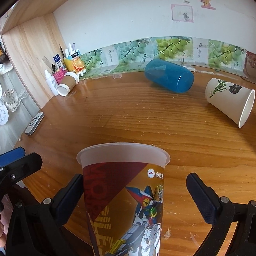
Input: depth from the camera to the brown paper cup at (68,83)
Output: 40.1 centimetres
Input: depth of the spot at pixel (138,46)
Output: 39.6 centimetres
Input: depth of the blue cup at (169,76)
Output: 22.3 centimetres
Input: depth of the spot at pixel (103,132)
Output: 22.1 centimetres
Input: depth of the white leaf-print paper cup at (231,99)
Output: 14.1 centimetres
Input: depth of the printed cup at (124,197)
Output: 6.8 centimetres
